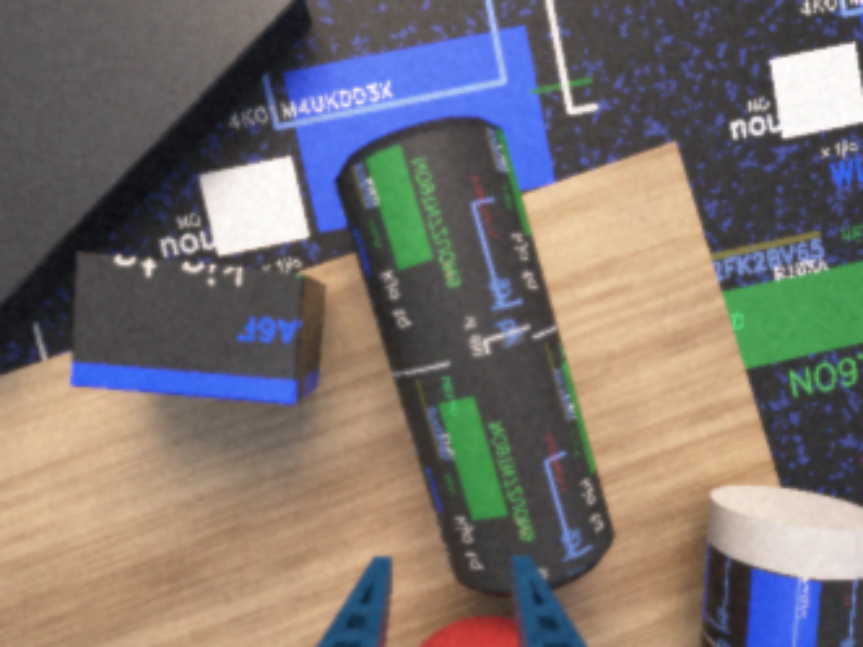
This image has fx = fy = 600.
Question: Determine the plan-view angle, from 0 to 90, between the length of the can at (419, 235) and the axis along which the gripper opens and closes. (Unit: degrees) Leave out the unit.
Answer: 74

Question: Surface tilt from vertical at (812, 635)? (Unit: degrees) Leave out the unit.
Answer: 76

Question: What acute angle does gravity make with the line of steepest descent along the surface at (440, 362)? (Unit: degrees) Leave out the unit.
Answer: 63

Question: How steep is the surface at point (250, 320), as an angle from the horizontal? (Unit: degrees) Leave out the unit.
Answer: 0

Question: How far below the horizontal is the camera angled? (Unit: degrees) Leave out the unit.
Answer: 87

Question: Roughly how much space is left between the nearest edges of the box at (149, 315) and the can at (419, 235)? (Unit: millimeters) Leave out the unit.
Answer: 14

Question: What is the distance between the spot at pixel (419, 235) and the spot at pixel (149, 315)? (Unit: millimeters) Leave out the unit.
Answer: 76

